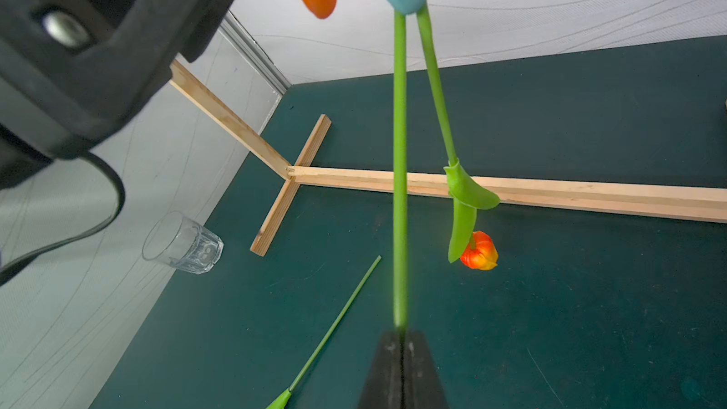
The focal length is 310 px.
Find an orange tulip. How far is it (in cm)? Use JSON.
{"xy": [481, 255], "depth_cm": 33.7}
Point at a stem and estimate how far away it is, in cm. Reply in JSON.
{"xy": [344, 309], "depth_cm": 39.6}
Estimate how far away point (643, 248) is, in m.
0.300
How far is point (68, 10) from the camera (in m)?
0.078
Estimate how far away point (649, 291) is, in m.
0.281
